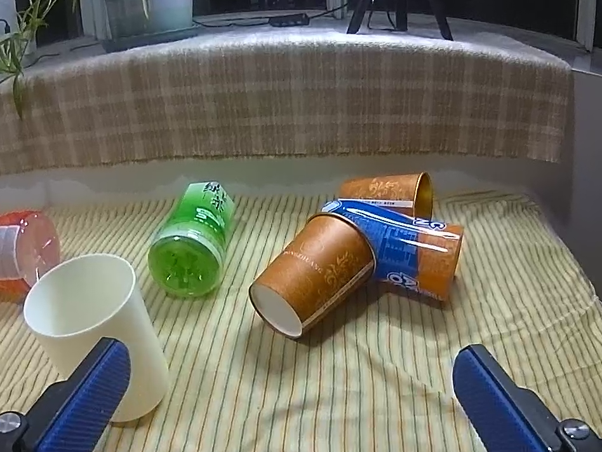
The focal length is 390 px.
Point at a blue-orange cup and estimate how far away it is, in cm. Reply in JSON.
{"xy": [417, 255], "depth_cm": 29.3}
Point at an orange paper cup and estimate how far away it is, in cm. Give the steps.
Location: (329, 257)
Edge pixels: (266, 322), (358, 229)
Span in pixels = sqrt((358 - 266)^2 + (322 - 229)^2) = 131 px
Real span ≈ 10.1 cm
Depth = focal length * real span / span in pixels = 390 * 10.1 / 131 = 30.1 cm
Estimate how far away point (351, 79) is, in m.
0.394
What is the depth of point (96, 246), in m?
0.407
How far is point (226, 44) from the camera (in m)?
0.387
